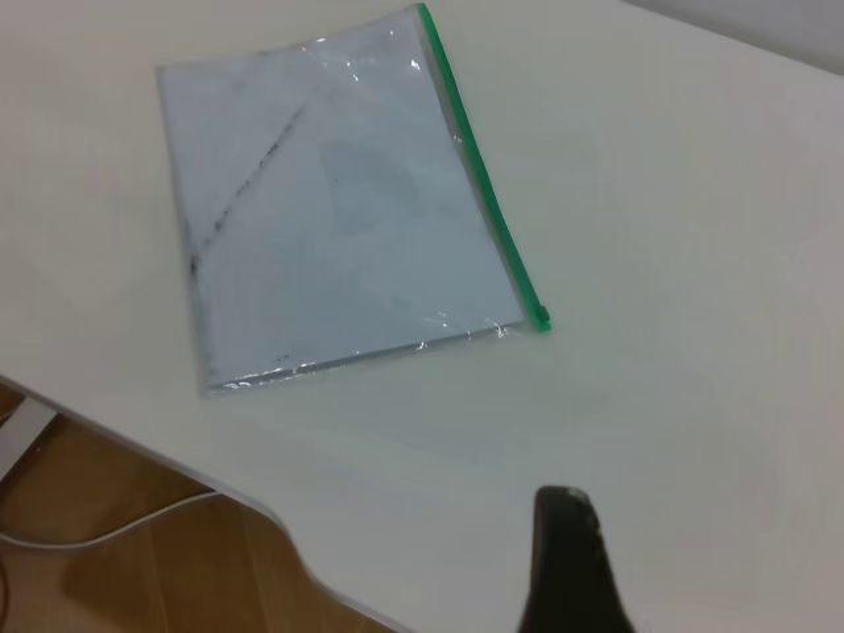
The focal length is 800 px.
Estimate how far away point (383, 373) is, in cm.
53.2
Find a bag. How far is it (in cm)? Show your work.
Position in the image: (330, 198)
Edges: (179, 225), (484, 168)
Size in the image = sqrt((484 - 179)**2 + (225 - 168)**2) = 310 px
Physical size ~ 23.6 cm
Distance = focal length * physical size / size in the image = 800 * 23.6 / 310 = 60.9 cm
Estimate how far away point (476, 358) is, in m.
0.541
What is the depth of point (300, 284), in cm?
56.6
